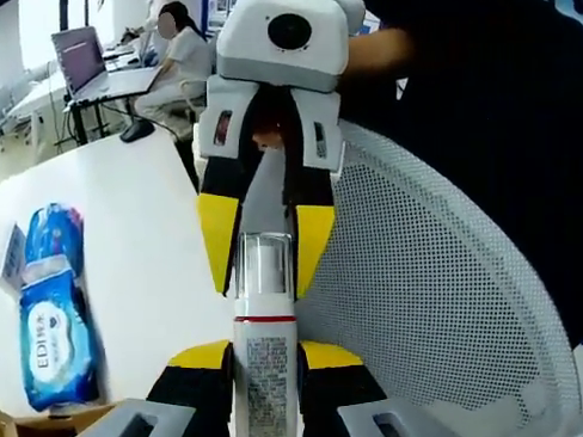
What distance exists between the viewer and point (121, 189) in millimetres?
404

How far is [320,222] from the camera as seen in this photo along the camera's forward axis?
128 mm

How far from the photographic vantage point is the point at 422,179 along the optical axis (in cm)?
20.0

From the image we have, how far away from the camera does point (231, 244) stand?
0.115m

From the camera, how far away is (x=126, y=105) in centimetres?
154.0

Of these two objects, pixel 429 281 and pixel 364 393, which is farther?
pixel 429 281

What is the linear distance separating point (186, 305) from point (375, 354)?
8.99 inches

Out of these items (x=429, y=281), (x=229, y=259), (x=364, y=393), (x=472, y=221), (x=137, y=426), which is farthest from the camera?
(x=429, y=281)

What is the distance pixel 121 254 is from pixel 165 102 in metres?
1.506

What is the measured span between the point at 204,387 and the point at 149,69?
103.3cm

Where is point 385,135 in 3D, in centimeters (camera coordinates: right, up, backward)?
(9.1, 8.0, -22.4)

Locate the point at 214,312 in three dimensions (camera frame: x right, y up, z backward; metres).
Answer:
(-0.093, -0.114, -0.283)

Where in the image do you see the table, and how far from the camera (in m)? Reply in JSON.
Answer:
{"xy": [139, 210], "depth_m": 0.375}

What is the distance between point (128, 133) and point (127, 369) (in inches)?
21.90

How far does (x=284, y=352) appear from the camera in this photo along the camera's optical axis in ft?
0.318

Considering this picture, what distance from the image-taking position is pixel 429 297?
0.196 metres

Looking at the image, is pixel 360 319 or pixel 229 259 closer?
pixel 229 259

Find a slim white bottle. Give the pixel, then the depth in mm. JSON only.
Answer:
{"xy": [264, 407], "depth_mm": 87}

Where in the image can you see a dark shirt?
(497, 103)

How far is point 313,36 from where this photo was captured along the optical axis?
110mm
